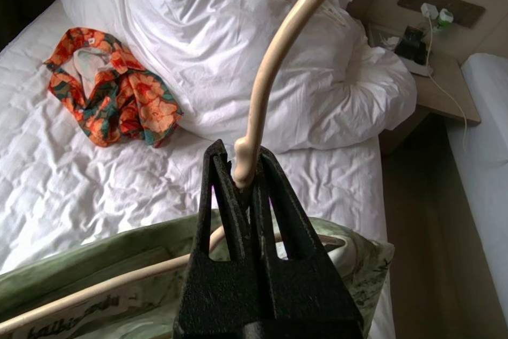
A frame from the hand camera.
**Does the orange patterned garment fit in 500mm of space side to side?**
Yep

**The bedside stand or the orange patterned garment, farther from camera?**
The bedside stand

